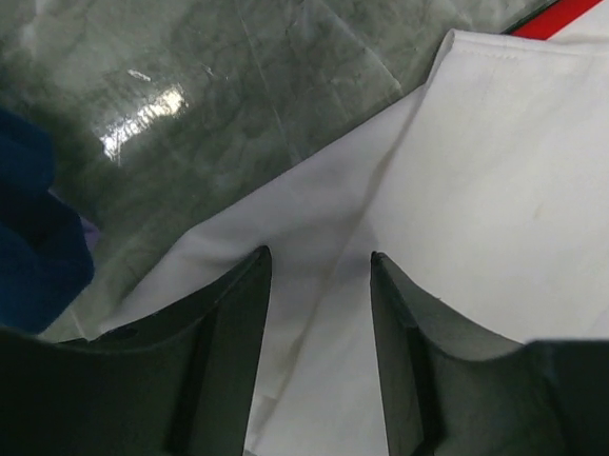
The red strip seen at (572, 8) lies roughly 0.126 meters from the fingertips.
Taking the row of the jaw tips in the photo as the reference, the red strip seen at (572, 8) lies above it.
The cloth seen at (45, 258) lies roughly 0.082 meters from the fingertips.
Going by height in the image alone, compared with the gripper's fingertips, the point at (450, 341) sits lower.
